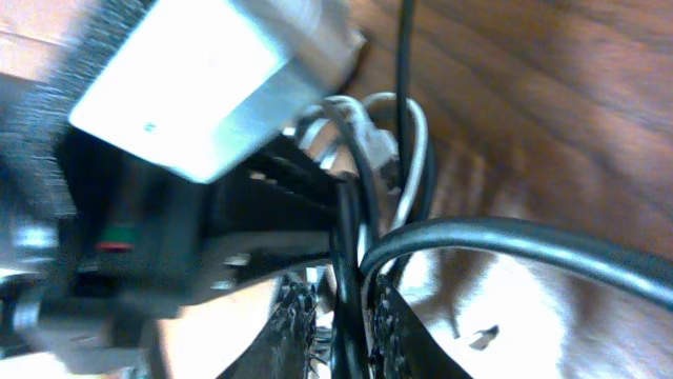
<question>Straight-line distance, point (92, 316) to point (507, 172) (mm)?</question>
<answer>approximately 124 mm</answer>
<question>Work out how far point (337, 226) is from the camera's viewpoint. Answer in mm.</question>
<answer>approximately 114 mm</answer>
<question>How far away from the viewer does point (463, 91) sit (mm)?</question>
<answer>approximately 131 mm</answer>
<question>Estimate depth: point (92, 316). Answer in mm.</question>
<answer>approximately 69 mm</answer>
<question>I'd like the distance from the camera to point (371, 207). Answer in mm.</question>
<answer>approximately 111 mm</answer>
